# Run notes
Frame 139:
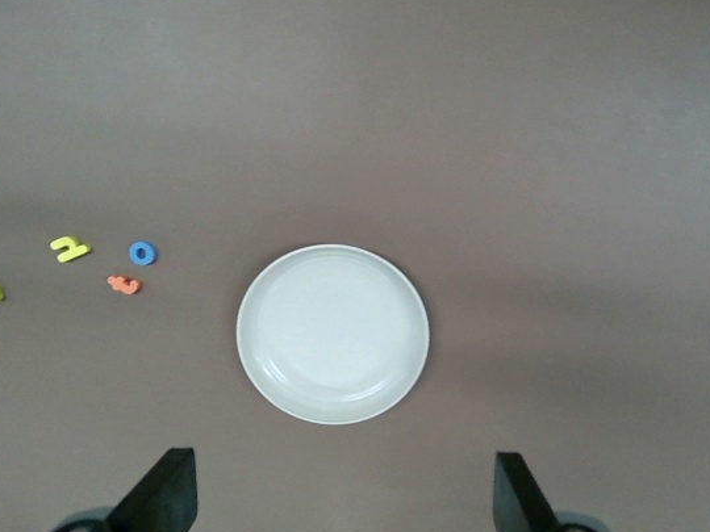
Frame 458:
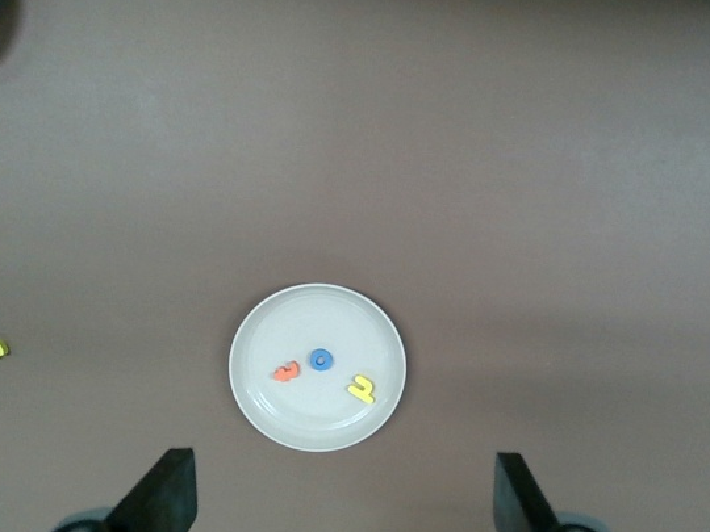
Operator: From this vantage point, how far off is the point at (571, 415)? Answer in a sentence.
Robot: The point at (571, 415) sits about 59 centimeters away.
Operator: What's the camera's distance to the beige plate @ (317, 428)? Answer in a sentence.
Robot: The camera is 60 centimeters from the beige plate @ (317, 428).
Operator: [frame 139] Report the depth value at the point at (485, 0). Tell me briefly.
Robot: Depth: 47 centimeters.
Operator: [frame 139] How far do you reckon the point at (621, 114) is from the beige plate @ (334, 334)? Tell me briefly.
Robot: Just about 36 centimeters.
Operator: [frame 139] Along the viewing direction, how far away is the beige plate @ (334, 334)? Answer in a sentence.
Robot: The depth is 55 centimeters.
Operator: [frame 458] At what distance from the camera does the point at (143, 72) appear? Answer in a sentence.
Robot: It's about 56 centimeters away.
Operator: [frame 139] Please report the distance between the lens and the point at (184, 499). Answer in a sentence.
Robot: The point at (184, 499) sits about 14 centimeters away.
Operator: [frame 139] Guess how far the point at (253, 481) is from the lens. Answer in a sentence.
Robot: I'd say 60 centimeters.
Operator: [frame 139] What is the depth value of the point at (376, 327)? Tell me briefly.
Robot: Roughly 54 centimeters.
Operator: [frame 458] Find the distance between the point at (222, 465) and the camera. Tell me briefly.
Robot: About 62 centimeters from the camera.
